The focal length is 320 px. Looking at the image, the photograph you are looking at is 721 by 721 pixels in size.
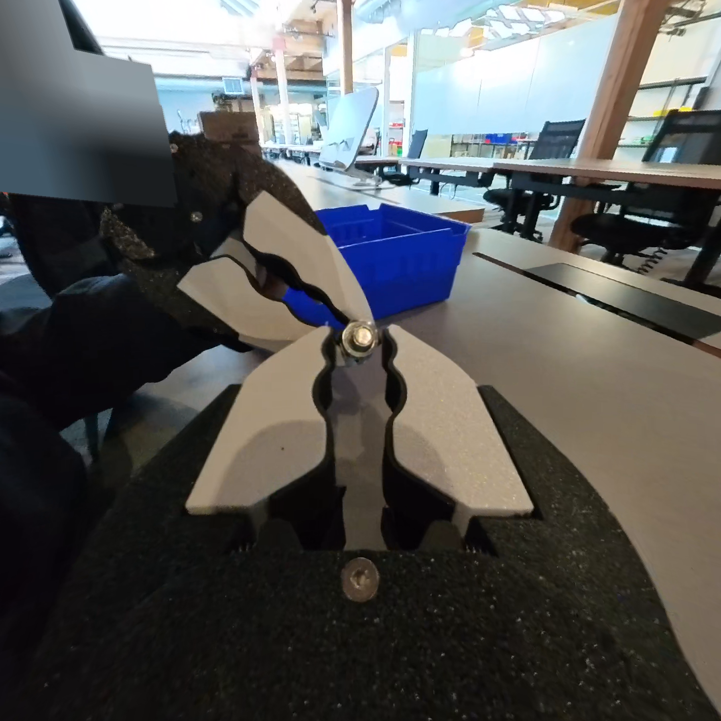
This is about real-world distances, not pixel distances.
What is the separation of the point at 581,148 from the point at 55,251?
313.9cm

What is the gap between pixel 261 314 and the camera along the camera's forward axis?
15.0 cm

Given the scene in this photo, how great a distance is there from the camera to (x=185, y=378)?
32.7 cm

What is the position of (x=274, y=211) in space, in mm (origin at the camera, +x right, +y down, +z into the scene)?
(-42, -74, 158)

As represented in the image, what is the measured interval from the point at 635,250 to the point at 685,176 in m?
0.725

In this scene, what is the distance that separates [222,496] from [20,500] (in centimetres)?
18.6

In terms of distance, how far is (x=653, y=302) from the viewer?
1.492ft

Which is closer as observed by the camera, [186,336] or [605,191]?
[186,336]

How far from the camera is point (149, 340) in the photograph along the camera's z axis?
25.3cm

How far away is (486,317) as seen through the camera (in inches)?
16.75

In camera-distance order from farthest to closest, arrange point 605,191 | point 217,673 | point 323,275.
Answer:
point 605,191
point 323,275
point 217,673

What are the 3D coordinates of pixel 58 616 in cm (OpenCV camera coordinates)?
(-4.5, 3.8, 4.8)

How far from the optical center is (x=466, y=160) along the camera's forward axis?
2.655m

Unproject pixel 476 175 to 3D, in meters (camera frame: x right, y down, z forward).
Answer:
(0.832, -1.332, 2.298)

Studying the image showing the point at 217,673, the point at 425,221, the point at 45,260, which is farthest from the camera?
the point at 45,260

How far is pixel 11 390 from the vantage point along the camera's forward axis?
22.4 centimetres

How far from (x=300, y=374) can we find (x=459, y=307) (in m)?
0.394

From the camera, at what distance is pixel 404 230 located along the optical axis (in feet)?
1.684

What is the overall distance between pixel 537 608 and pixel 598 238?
2.449 metres

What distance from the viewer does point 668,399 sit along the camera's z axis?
0.293 meters

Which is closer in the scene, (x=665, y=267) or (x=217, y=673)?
(x=217, y=673)

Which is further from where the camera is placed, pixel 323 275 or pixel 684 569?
pixel 684 569

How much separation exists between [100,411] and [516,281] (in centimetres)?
57.0
